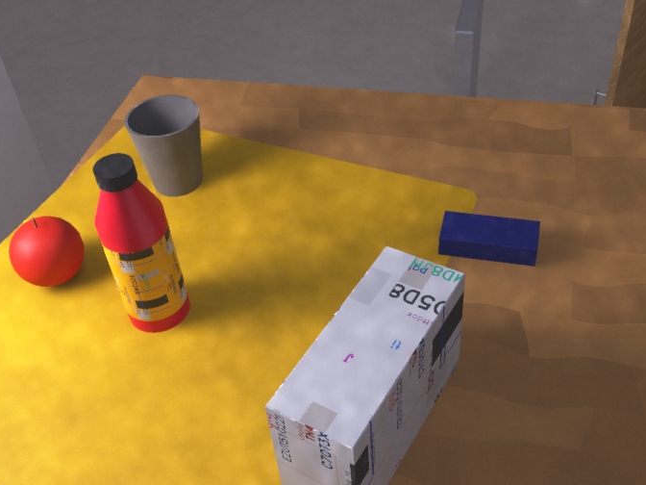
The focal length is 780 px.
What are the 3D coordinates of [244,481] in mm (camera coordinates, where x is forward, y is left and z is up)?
(552, 56, -170)

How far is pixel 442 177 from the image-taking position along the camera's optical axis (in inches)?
30.73

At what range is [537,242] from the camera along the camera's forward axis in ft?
2.21

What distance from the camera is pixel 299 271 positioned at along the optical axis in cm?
69.9

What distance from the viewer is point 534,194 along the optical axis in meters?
0.75

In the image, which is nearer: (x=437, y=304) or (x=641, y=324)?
(x=437, y=304)

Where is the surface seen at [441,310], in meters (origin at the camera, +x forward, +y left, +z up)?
(0.521, -0.079, -0.045)

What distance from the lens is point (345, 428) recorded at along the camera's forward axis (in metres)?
0.46

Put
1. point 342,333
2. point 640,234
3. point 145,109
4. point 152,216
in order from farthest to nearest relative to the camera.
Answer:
point 145,109 > point 640,234 > point 152,216 > point 342,333

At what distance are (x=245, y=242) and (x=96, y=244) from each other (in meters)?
0.14

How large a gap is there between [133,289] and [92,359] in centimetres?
7.4

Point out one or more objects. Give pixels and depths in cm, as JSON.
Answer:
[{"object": "bottle", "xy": [138, 246], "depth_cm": 59.2}, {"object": "cup", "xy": [172, 150], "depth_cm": 74.1}, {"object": "box", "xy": [369, 375], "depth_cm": 48.6}, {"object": "block", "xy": [489, 238], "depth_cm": 68.2}]

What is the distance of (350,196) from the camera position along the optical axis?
769 millimetres

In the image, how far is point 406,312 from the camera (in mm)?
521

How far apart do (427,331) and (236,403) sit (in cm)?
17.6

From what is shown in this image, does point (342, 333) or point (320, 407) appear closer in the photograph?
point (320, 407)

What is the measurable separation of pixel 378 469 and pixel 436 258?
24.1cm

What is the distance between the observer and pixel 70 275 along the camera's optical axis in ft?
2.27
